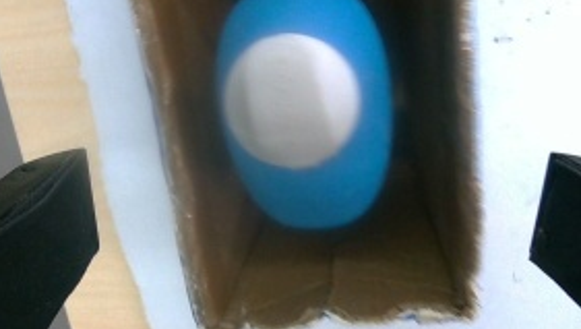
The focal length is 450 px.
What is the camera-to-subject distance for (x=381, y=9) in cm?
27.5

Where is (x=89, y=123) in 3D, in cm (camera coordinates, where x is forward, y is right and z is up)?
(34.1, -15.7, 3.2)

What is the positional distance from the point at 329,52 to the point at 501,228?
248 mm

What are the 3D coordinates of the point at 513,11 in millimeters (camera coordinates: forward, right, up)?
(270, 134, 92)

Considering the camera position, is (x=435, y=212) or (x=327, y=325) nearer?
(x=435, y=212)

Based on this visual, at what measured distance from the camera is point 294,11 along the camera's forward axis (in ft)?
0.373

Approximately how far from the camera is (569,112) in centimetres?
28.2

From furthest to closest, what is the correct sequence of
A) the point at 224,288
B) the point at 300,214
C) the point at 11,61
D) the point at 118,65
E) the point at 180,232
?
the point at 11,61 → the point at 118,65 → the point at 224,288 → the point at 180,232 → the point at 300,214

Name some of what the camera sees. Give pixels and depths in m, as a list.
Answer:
- bottle [304, 102]: 0.111 m

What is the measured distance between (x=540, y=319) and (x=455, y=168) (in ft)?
0.793

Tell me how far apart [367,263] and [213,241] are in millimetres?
61

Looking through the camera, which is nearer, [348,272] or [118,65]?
[348,272]

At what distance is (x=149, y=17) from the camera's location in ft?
0.455

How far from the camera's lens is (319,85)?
10.9cm

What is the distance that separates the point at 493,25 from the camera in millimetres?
273

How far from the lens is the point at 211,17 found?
0.197 metres

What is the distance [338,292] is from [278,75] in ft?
0.305

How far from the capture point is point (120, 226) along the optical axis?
1.156 ft
